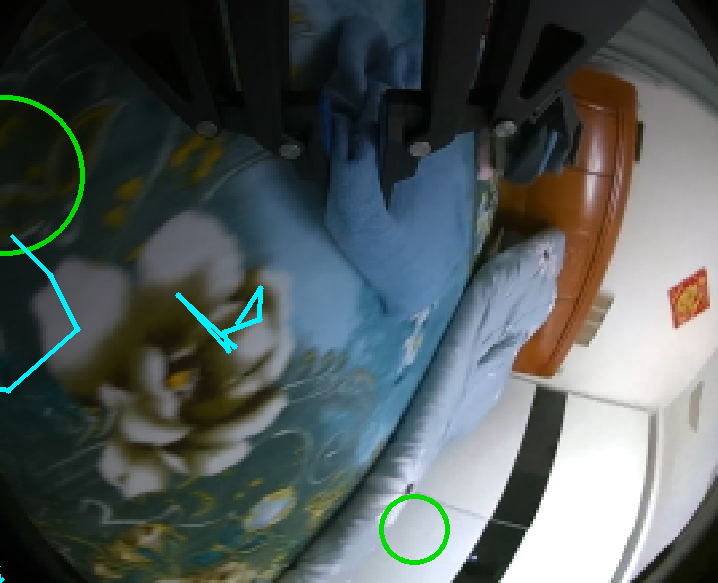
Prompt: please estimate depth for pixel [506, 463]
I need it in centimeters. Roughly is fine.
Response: approx. 125 centimetres

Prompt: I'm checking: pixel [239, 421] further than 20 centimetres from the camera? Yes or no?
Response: no

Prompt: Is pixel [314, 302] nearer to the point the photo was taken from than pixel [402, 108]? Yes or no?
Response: no

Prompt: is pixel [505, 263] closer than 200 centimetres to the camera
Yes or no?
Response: yes

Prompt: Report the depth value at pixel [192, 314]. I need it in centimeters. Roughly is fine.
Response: approx. 11 centimetres

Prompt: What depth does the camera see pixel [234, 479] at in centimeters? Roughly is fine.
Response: approx. 15 centimetres

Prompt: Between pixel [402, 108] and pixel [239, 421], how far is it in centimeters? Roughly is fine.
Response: approx. 19 centimetres

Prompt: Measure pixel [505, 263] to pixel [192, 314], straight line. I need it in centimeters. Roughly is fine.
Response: approx. 90 centimetres

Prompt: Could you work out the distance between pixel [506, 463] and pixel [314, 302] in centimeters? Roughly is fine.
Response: approx. 185 centimetres

